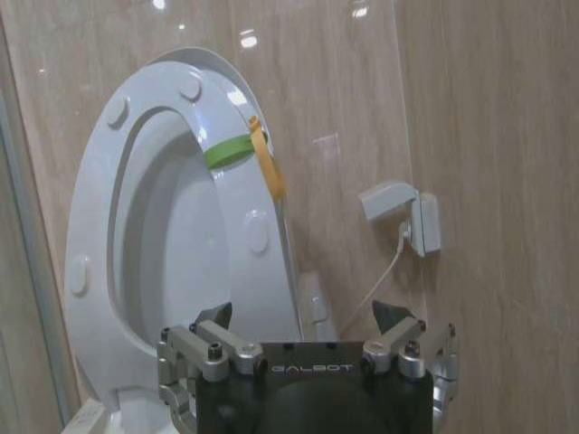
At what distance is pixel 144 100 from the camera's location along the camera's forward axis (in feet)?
1.447

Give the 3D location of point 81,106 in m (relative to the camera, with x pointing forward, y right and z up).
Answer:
(0.720, -0.523, 0.212)

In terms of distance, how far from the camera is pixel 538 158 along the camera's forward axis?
30.0 centimetres

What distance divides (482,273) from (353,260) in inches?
11.61

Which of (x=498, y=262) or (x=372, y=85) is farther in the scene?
(x=372, y=85)

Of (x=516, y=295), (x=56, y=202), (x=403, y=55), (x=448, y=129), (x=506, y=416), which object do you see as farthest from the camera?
(x=56, y=202)

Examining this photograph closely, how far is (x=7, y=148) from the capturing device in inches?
28.90

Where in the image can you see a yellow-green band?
(238, 149)

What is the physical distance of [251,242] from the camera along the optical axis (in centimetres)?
40.4

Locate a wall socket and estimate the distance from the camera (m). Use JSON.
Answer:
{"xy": [411, 218], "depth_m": 0.591}

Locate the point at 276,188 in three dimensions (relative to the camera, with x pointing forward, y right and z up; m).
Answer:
(0.398, -0.022, 0.032)

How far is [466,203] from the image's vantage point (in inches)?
17.87

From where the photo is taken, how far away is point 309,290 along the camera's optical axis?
64.2 cm

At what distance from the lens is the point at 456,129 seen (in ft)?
1.497

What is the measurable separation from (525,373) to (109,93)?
0.901 m

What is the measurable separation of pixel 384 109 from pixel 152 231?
53.4 centimetres

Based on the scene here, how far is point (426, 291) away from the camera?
0.647 m

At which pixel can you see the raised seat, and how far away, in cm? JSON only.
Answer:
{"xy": [173, 235], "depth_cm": 50.1}

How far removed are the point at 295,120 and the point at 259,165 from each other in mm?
310

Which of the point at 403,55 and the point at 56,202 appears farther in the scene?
the point at 56,202
